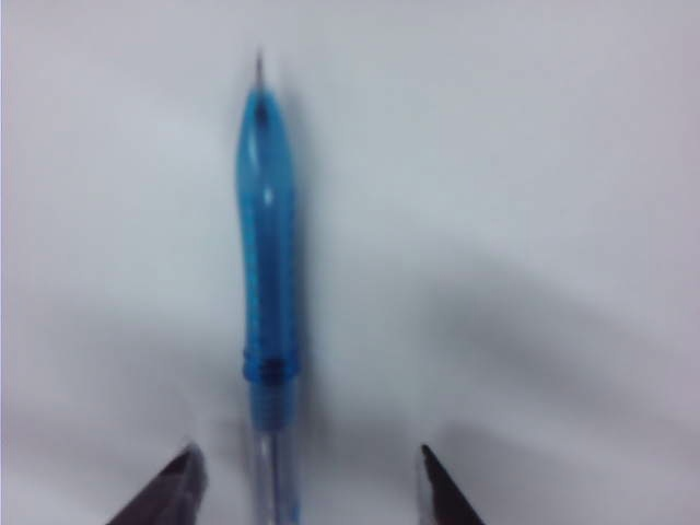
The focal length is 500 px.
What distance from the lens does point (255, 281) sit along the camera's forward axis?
3.92 inches

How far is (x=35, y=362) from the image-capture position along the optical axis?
114mm

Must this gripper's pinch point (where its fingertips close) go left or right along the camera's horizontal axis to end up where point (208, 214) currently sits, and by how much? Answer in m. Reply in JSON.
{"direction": "left", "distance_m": 0.020}

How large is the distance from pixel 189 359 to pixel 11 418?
1.99 inches

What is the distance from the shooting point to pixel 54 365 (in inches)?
4.49

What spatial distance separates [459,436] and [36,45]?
11.4cm

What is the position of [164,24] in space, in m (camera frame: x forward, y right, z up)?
(0.084, -0.032, 0.040)

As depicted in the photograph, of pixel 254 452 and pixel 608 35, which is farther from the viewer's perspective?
pixel 254 452

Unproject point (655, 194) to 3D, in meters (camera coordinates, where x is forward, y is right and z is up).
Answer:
(0.089, 0.053, 0.012)

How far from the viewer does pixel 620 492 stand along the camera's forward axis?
0.115 m

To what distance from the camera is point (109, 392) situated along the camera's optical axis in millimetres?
116

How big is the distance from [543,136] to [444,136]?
0.017 metres

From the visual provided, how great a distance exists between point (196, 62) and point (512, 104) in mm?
55

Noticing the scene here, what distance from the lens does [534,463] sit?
114mm

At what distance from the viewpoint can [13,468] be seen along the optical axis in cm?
12.7

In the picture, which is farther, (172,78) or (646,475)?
(646,475)

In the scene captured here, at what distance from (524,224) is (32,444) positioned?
127 millimetres

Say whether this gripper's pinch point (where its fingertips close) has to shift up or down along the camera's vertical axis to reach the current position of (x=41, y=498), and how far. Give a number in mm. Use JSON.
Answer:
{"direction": "down", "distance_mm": 25}

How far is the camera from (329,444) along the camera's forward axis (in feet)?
0.384

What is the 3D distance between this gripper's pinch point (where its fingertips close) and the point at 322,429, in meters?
0.020

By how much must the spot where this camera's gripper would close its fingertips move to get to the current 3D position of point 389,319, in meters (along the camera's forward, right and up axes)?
(0.007, 0.016, 0.025)

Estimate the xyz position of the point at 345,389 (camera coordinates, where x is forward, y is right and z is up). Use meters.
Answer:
(0.111, -0.002, -0.029)

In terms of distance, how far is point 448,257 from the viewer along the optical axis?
0.317ft

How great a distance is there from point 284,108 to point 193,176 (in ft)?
0.072

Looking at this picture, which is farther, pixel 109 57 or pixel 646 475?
pixel 646 475
